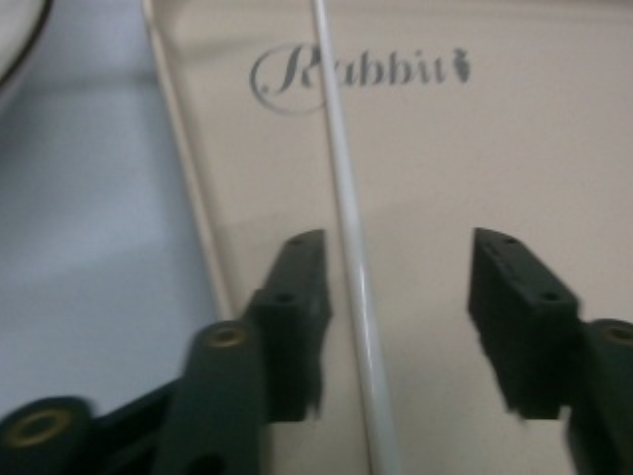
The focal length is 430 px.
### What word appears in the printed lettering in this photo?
It appears to read "Rabbit" in decorative grey letters.

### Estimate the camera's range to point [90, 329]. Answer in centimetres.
Roughly 11.0 cm.

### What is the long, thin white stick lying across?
A cream tray-like surface

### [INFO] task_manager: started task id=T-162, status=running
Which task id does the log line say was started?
The log line says task T-162 was started.

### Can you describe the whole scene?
Two dark gripper fingers reach over a cream tray-like surface with a raised edge, on either side of a thin white rod. Decorative grey lettering is printed near the top, partly covered by the rod. A bluish-grey surface is visible on the left, with part of a white round object with a dark rim in the top corner.

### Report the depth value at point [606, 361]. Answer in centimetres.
Roughly 5.9 cm.

